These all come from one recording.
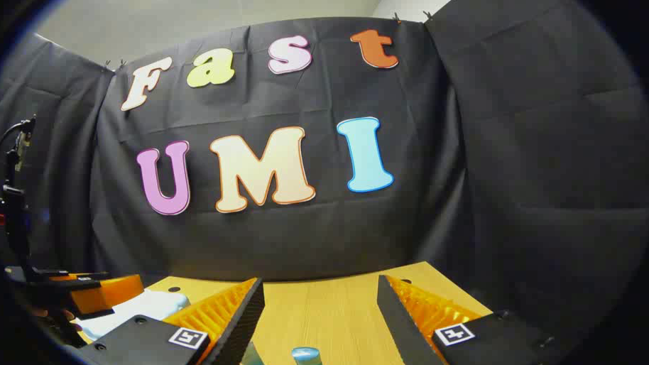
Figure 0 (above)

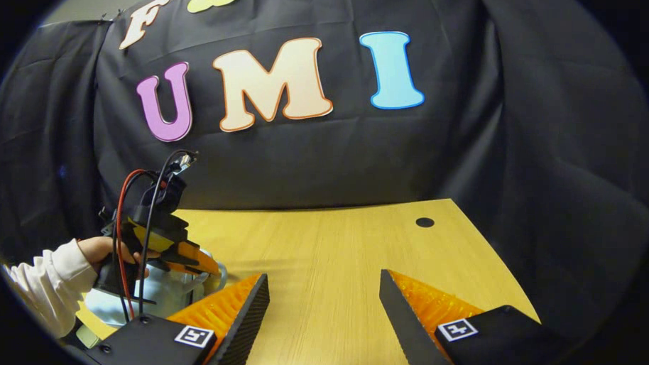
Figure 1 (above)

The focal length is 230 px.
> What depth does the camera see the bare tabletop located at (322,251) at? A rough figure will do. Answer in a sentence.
The scene depth at the bare tabletop located at (322,251) is 558 mm.
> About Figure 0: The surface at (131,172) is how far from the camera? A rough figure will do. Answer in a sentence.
The surface at (131,172) lies at roughly 774 mm from the camera.
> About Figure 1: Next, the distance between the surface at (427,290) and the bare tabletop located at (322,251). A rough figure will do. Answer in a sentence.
The distance of the surface at (427,290) from the bare tabletop located at (322,251) is about 471 mm.
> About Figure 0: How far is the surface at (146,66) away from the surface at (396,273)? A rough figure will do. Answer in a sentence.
From the surface at (146,66) to the surface at (396,273) it is 1812 mm.
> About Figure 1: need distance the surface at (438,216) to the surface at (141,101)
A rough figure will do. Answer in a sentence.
The real-world distance between the surface at (438,216) and the surface at (141,101) is approximately 1209 mm.
